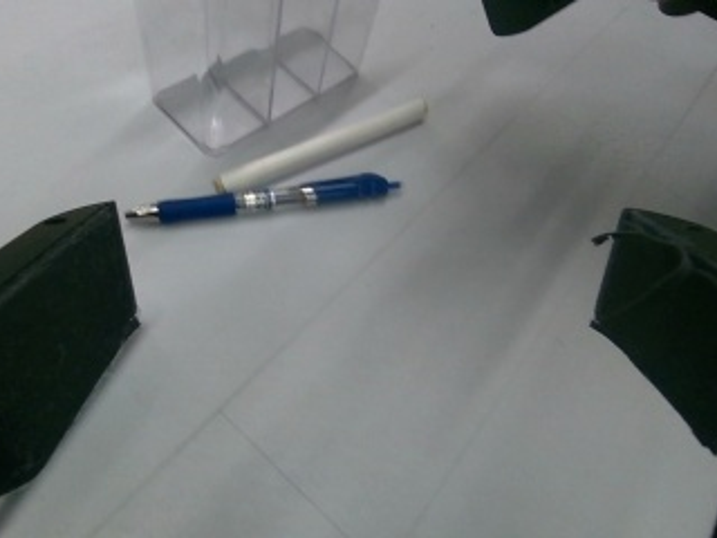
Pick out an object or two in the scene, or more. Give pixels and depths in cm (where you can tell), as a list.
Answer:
- blue pen (265, 200): 25.4 cm
- clear organizer (249, 61)
- white pen (321, 144): 27.9 cm

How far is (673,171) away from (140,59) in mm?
366

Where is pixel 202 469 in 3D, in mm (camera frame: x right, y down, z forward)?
(-64, 82, 194)

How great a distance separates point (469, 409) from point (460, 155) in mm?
160

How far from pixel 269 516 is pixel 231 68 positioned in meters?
0.199

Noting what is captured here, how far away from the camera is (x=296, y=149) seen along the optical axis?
0.894 ft

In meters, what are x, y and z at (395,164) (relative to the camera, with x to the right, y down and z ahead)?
(0.022, -0.063, 0.297)

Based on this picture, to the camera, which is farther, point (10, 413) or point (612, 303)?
point (612, 303)

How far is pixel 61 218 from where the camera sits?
79mm

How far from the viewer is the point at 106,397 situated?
198 mm

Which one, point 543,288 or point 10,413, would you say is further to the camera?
point 543,288

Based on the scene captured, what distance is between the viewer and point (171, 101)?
26.2cm

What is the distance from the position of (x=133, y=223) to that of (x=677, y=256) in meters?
0.232

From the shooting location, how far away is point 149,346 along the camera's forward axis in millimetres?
212

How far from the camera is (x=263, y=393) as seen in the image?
0.214m

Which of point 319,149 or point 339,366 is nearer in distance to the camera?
point 339,366

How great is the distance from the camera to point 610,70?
39.6 centimetres

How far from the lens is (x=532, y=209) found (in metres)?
0.304
